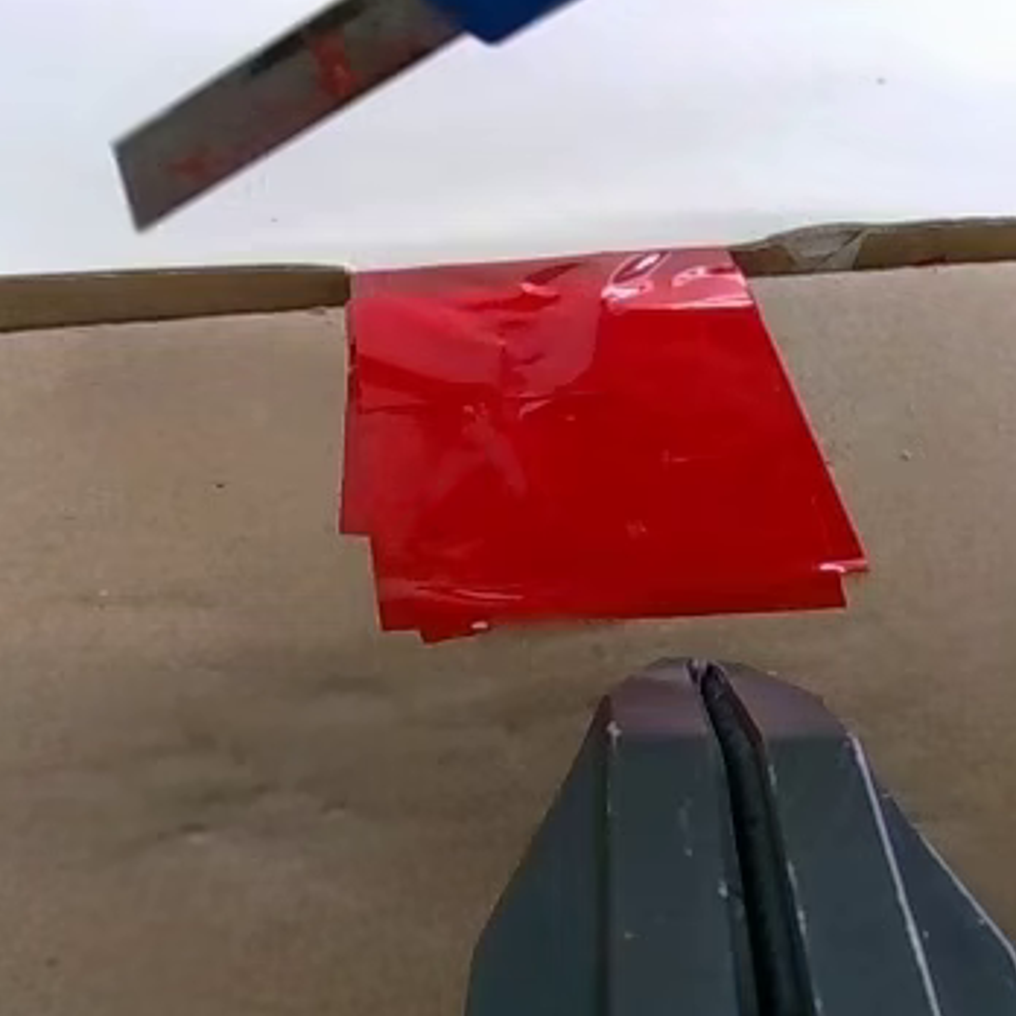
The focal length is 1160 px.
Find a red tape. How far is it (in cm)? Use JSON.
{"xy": [582, 442], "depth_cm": 12.2}
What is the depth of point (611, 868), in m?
0.066
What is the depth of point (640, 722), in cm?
8.0
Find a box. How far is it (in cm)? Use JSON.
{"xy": [162, 836], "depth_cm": 9.6}
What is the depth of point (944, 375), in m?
0.133
